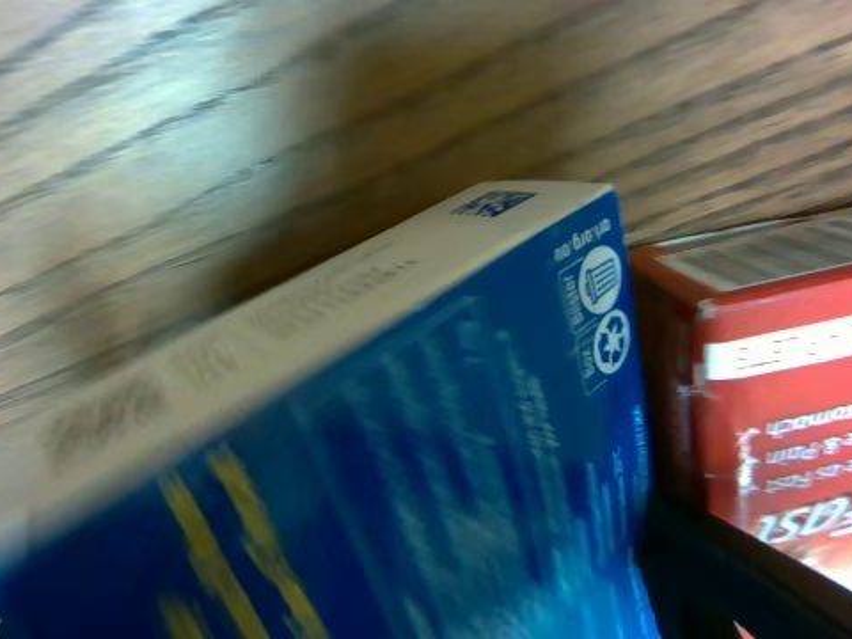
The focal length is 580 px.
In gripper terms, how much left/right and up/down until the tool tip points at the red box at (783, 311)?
Just 2.2 inches to the right and 1.6 inches up.
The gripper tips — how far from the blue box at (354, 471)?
That's about 1.5 inches.
